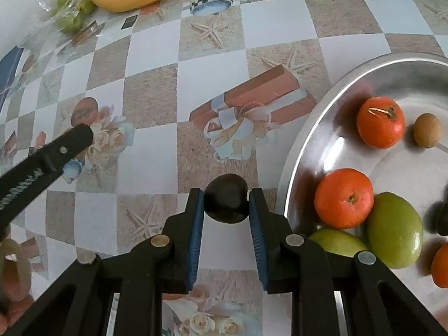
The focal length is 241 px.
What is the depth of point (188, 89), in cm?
20.9
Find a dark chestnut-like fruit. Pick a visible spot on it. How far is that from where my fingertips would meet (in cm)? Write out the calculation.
Where the fingertips would meet: at (225, 199), depth: about 12.9 cm
Dark chestnut-like fruit: at (226, 202), depth: about 11.3 cm
Forward = object depth - fingertip depth = 11.3 - 12.9 = -1.6 cm
Right of the fingertips: about 0.0 cm
Down from the fingertips: about -0.3 cm
Distance = sqrt(forward^2 + right^2 + down^2) = sqrt((-1.6)^2 + 0.0^2 + (-0.3)^2) = 1.6 cm
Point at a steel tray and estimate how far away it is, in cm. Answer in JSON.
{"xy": [307, 138], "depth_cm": 13.9}
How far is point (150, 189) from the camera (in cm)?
19.5
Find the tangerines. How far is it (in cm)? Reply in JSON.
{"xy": [344, 198], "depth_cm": 12.2}
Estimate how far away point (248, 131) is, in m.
0.183
